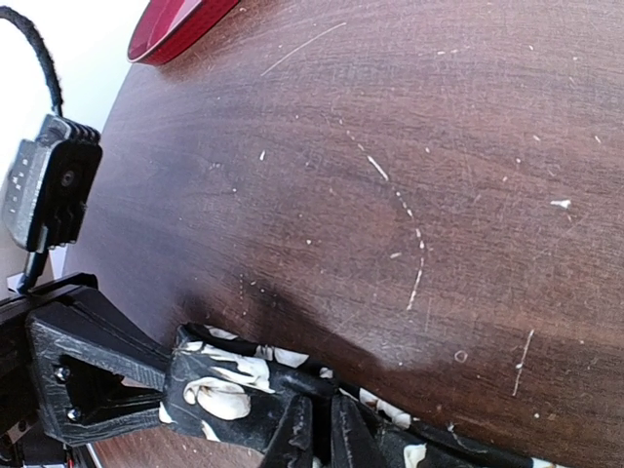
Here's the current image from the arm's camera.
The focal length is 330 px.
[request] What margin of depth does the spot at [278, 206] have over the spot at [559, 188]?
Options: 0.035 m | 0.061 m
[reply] 0.061 m
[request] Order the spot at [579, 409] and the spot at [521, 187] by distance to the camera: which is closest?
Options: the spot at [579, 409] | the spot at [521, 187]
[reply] the spot at [579, 409]
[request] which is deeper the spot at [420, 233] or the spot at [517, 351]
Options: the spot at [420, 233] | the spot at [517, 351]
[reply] the spot at [420, 233]
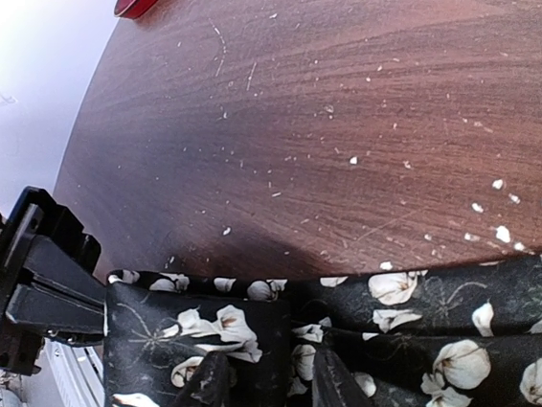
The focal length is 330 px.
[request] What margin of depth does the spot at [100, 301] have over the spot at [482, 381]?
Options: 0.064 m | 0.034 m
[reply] 0.064 m
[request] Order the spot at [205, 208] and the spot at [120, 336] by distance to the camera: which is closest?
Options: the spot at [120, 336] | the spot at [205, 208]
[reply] the spot at [120, 336]
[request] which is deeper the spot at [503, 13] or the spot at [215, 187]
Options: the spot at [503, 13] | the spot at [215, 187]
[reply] the spot at [215, 187]
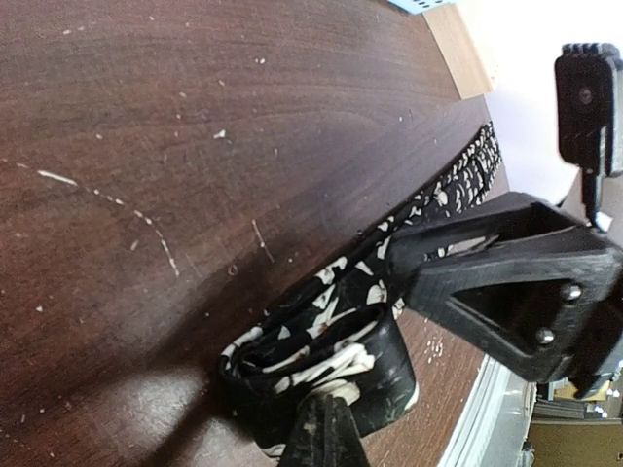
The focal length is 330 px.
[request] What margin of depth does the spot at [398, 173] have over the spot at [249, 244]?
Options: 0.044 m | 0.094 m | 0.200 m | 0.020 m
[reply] 0.094 m
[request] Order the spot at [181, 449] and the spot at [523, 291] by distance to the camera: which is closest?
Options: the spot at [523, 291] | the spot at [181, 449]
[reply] the spot at [181, 449]
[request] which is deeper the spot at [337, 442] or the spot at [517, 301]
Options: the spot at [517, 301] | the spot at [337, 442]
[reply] the spot at [517, 301]
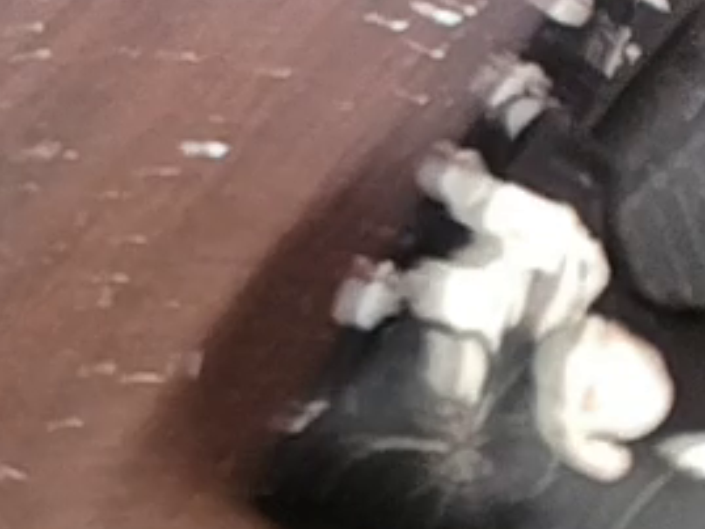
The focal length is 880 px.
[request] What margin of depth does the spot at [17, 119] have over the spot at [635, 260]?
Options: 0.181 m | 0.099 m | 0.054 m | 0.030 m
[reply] 0.030 m
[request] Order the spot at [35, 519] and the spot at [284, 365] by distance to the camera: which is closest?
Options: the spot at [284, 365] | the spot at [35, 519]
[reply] the spot at [35, 519]
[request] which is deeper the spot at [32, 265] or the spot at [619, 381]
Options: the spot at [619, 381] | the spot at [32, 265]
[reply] the spot at [32, 265]
